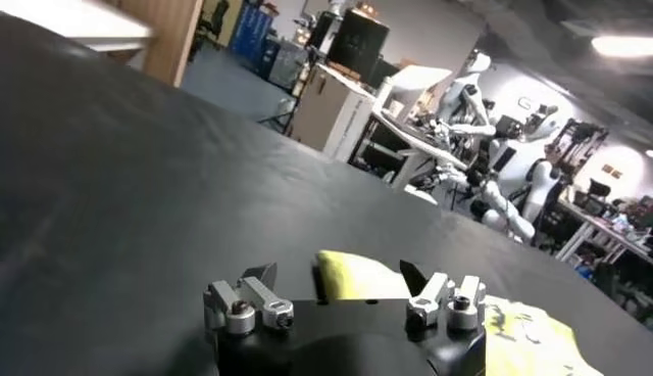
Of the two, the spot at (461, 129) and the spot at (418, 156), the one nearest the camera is the spot at (418, 156).
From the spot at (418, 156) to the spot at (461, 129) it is 144 cm.
